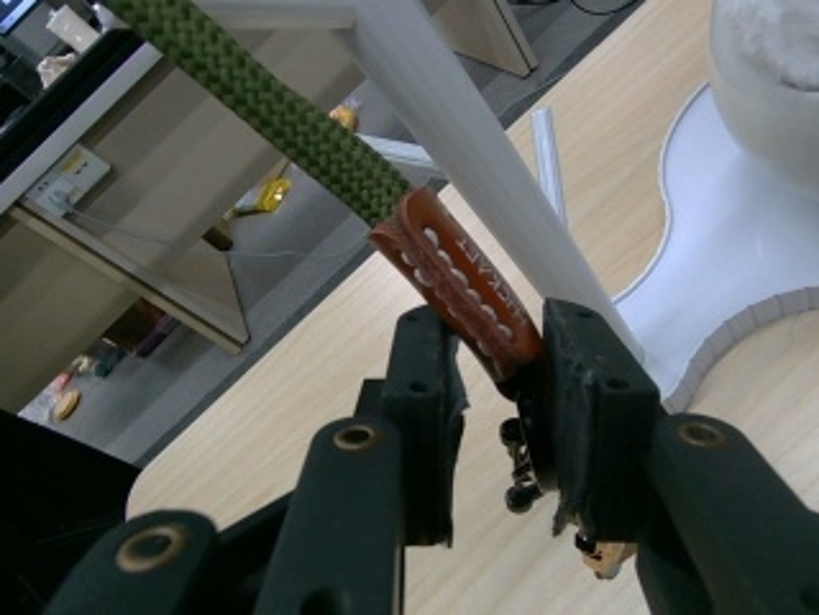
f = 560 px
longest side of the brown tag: 1.4 inches
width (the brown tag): 0.5 inches
